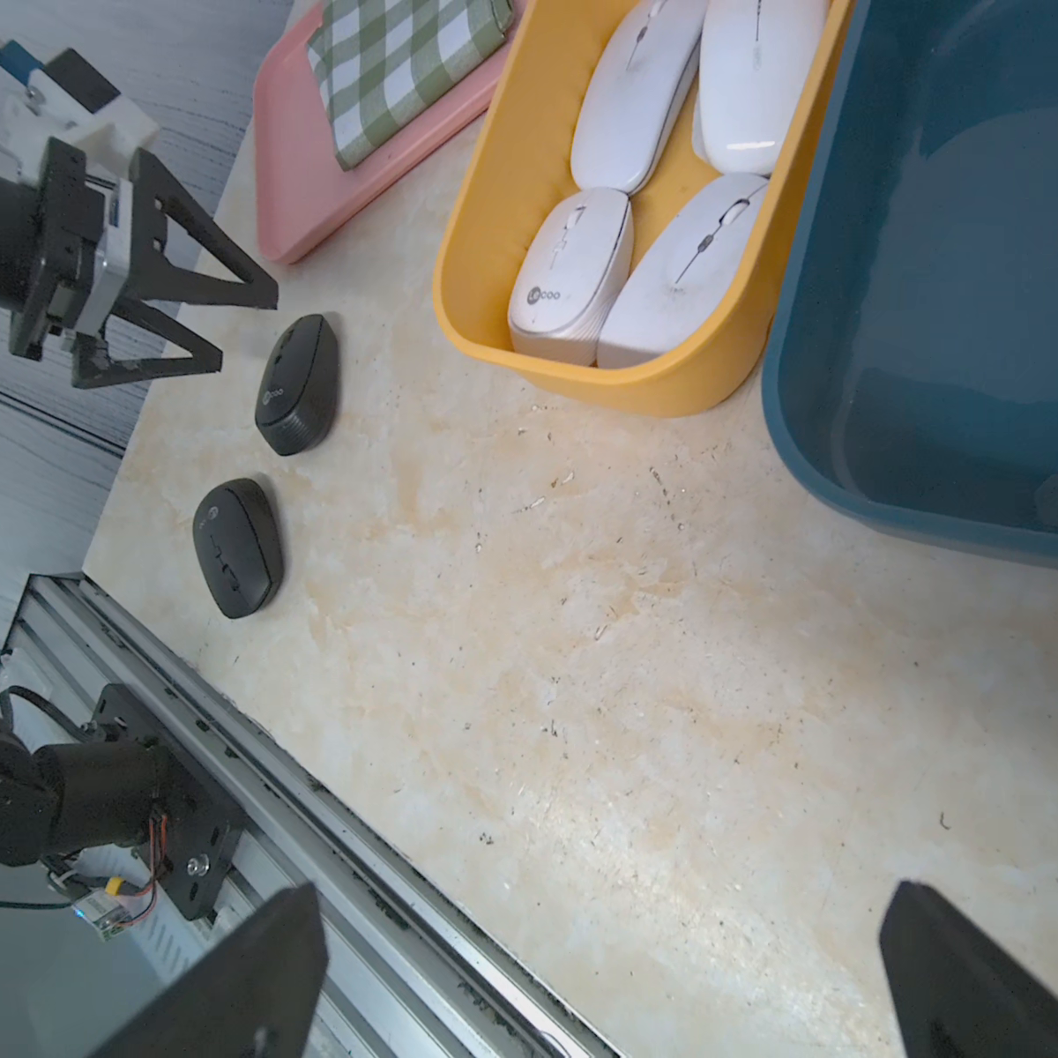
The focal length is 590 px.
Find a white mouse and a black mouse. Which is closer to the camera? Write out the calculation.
White mouse: at (646, 68), depth ≈ 29.0 cm
Black mouse: at (299, 380), depth ≈ 38.1 cm
Compare the depths: 29.0 < 38.1
Answer: white mouse
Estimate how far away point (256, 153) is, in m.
0.47
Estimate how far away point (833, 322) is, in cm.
22.7
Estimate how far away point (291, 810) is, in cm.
35.4
